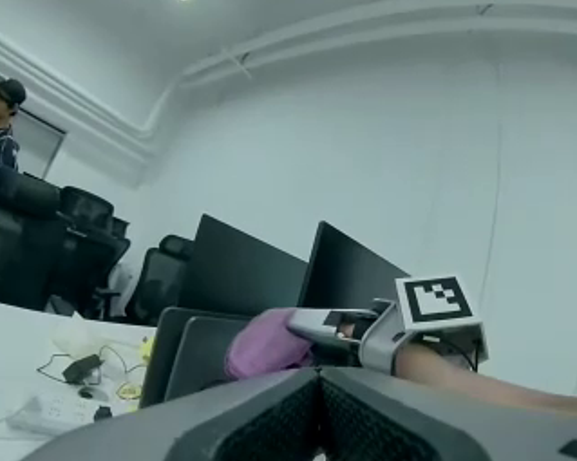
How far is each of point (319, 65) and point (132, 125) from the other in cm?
196.7

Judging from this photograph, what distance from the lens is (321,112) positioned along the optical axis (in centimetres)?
203.4

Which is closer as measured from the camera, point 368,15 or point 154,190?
point 368,15

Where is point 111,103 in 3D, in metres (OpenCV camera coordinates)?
(-1.964, -1.378, 2.623)

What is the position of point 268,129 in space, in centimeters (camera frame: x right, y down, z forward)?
(-18.3, -88.7, 232.4)

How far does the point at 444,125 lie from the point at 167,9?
2964mm

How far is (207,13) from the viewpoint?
2.368 m

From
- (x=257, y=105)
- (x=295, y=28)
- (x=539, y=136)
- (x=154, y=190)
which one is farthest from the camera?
(x=154, y=190)

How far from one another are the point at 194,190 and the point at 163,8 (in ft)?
6.611

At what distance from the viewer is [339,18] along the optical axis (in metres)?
1.572

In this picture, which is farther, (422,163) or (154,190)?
(154,190)

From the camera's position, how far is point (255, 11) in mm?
2278

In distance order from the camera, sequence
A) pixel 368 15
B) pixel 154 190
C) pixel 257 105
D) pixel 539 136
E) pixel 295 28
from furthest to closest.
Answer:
pixel 154 190 > pixel 257 105 > pixel 295 28 > pixel 368 15 > pixel 539 136

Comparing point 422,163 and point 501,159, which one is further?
point 422,163

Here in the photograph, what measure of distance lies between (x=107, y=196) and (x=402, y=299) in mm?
3637

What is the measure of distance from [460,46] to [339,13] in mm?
893

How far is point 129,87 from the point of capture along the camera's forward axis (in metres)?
2.716

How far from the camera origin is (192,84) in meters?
2.871

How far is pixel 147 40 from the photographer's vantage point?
2686mm

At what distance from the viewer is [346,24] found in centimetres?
171.2

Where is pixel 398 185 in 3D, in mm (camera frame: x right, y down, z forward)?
(628, -263, 1475)

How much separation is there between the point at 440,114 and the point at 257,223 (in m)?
1.440

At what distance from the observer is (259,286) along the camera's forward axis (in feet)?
2.659
